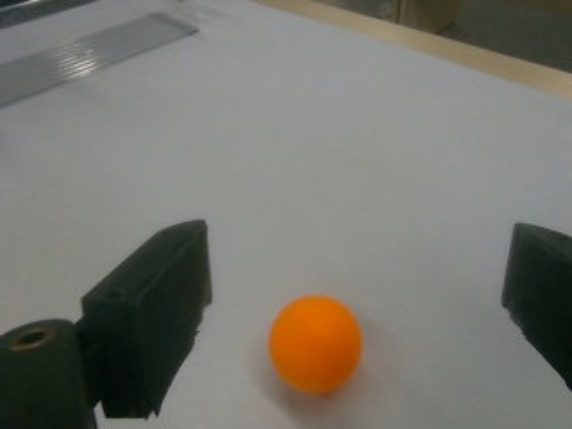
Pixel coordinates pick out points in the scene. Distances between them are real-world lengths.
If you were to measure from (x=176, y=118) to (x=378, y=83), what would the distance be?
0.613 feet

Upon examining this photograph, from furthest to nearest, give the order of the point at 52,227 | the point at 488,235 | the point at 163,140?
the point at 163,140 → the point at 52,227 → the point at 488,235

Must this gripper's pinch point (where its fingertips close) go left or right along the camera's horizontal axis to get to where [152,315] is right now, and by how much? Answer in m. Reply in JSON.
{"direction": "left", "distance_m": 0.041}

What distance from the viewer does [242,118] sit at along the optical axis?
337mm

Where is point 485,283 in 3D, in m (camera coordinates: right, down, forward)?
(0.111, 0.038, 0.206)

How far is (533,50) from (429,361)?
6.686ft

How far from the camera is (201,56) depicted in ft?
1.398

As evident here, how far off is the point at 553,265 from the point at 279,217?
0.190 meters

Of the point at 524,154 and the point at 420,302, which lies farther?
the point at 524,154

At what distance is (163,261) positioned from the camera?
0.073 metres

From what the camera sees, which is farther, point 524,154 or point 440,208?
point 524,154

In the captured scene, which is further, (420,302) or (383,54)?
(383,54)

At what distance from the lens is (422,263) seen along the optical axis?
0.219 metres

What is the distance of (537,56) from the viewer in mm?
1683

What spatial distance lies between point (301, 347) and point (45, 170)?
0.255m

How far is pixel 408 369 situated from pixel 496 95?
0.269 m

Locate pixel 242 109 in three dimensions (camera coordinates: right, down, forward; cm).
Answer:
(-3.7, -9.2, 34.6)

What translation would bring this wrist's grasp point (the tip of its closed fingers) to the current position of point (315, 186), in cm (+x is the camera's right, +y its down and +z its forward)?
(0.2, -2.6, 16.0)

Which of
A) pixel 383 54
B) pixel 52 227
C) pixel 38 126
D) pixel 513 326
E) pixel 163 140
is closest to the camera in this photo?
pixel 513 326

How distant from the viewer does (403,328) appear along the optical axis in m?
0.194

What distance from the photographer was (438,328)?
0.192 metres

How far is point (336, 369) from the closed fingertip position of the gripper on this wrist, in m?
0.071

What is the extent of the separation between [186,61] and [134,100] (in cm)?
8.2

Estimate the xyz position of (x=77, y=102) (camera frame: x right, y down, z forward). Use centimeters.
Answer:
(-19.1, -10.3, 37.5)

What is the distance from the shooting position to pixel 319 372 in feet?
0.510

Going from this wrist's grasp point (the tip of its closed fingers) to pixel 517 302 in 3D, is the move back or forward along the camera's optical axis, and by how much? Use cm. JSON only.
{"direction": "back", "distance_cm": 2.7}

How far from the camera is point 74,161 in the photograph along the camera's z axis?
1.026 ft
